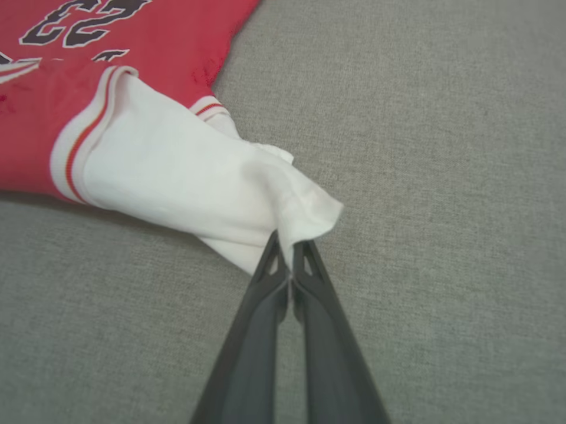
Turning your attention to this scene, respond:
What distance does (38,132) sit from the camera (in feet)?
0.420

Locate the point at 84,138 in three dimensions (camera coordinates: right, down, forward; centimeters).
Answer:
(-8.5, -3.1, 12.0)

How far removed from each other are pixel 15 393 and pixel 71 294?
0.150 feet

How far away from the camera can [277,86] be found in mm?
186

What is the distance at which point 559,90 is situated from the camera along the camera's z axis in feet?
0.613

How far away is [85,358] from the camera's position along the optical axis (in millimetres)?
123

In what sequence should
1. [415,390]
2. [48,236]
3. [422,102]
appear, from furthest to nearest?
[422,102] > [48,236] > [415,390]

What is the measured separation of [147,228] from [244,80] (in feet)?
0.373

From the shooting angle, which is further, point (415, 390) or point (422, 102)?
point (422, 102)

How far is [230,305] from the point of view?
0.128 m

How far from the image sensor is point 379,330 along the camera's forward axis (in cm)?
12.1

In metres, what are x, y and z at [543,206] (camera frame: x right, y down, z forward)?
(0.134, -0.003, 0.146)

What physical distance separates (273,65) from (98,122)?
0.121 meters

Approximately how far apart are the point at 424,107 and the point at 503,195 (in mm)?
68

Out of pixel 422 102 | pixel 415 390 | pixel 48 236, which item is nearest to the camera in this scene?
pixel 415 390

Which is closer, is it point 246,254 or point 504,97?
point 246,254

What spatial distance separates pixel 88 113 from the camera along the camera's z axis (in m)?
0.123

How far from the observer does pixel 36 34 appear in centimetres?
21.6

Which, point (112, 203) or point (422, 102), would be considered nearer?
point (112, 203)

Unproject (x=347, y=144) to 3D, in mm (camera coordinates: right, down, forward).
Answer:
(36, -38, 163)

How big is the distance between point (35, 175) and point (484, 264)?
208mm

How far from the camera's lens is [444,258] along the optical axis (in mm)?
133

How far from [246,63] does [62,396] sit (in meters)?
0.210
